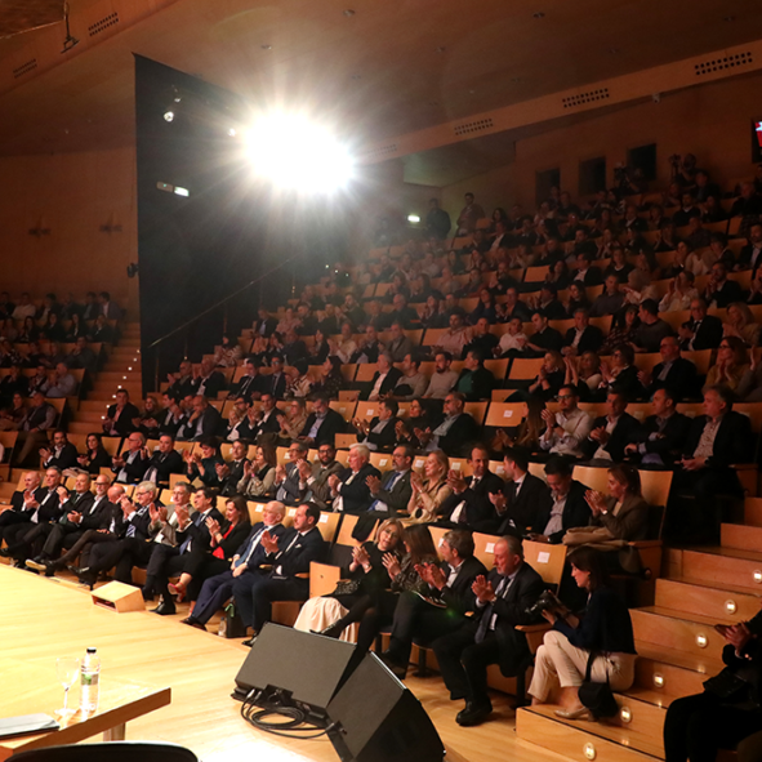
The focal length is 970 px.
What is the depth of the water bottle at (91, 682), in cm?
287.3
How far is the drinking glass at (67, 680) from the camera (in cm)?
293.0
